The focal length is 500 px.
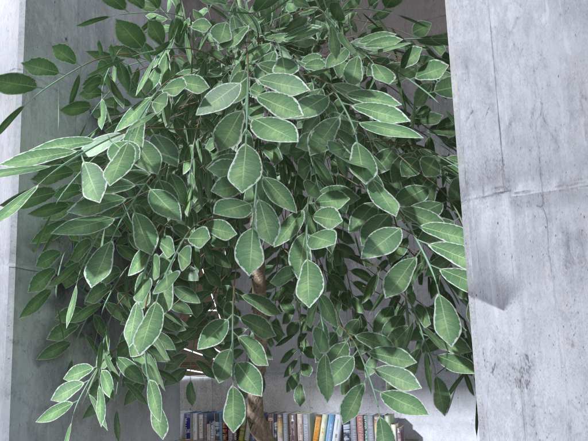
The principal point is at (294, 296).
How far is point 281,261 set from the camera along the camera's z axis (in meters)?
1.27

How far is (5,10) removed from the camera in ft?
3.11

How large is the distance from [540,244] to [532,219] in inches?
1.2

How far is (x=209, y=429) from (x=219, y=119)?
347 cm

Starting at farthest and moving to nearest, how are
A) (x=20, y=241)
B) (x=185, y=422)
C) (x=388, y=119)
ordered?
(x=185, y=422), (x=20, y=241), (x=388, y=119)

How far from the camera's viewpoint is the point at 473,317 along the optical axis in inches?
22.9

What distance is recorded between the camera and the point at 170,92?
609 mm

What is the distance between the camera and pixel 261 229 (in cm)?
67

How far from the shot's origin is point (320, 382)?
632mm

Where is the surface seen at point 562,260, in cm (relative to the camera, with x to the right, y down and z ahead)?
(29, -4, 55)

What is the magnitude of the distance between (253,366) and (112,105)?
742 mm

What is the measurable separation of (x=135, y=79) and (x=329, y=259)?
57 centimetres

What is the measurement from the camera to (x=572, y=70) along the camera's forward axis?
57 cm

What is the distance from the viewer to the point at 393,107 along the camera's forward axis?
0.67 metres

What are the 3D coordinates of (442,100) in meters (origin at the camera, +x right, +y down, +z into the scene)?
(1.20, -1.58, 4.06)

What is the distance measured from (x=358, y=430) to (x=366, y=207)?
324 cm

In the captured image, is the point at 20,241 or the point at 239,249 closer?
the point at 239,249

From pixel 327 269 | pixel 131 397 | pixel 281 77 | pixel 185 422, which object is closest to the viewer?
pixel 281 77

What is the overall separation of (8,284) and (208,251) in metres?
0.44

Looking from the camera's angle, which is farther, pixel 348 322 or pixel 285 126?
pixel 348 322

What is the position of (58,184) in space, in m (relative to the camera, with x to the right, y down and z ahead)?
(-0.46, -0.22, 0.98)

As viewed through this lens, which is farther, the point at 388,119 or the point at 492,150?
the point at 388,119

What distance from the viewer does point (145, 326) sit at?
1.90 ft
